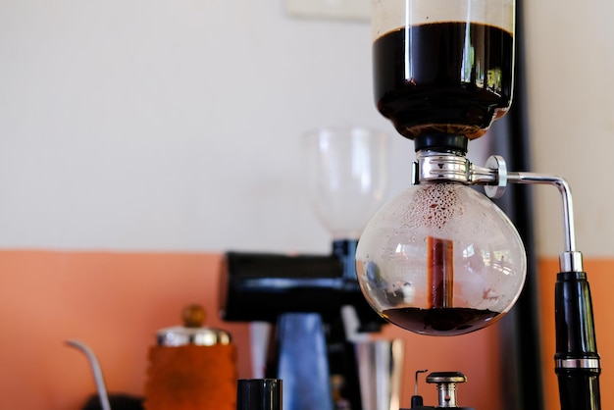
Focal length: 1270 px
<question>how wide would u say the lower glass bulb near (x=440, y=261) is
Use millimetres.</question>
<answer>108mm</answer>
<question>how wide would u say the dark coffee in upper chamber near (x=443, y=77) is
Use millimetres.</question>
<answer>90mm</answer>
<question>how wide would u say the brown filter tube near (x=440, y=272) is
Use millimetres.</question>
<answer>17mm</answer>
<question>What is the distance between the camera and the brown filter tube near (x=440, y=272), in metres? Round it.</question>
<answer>0.81m.</answer>
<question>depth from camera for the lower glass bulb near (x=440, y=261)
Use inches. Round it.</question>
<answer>Depth: 32in.</answer>
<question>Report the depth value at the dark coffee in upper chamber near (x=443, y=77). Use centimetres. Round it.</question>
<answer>That's 82cm.</answer>
